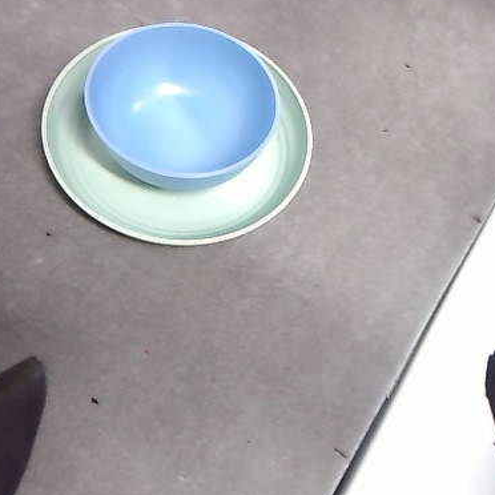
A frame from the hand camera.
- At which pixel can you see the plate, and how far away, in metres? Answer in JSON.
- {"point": [261, 188], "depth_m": 0.466}
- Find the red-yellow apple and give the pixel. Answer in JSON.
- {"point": null}
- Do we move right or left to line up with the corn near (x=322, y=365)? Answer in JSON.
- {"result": null}
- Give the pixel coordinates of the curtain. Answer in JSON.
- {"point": null}
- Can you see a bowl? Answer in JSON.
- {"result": true}
